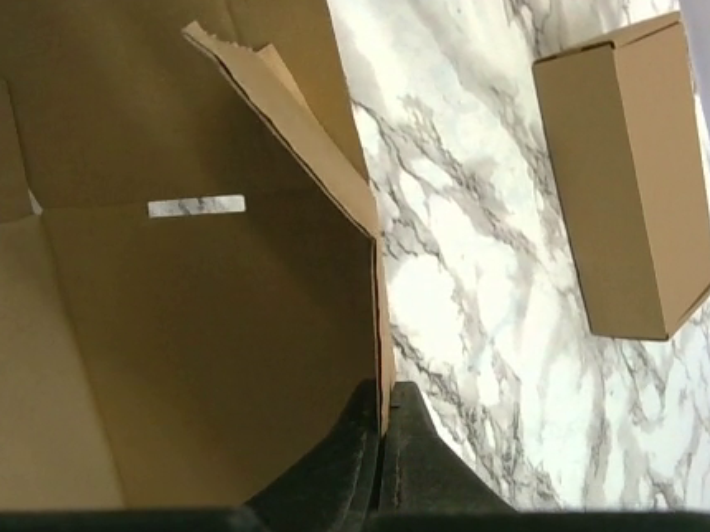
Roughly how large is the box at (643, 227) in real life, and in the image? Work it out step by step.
True span ≈ 18.1 cm
Edges: (605, 35), (666, 340)
Span in pixels = √((666 - 605)² + (340 - 35)²) = 311 px
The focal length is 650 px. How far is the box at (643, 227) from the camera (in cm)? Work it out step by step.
Distance from the camera = focal length · true span / span in pixels = 650 · 18.1 / 311 = 37.8 cm
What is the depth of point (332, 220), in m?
0.157
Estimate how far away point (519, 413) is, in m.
0.380
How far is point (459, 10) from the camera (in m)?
0.331
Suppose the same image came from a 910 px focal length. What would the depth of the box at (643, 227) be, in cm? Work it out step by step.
Distance from the camera = focal length · true span / span in pixels = 910 · 18.1 / 311 = 53.0 cm
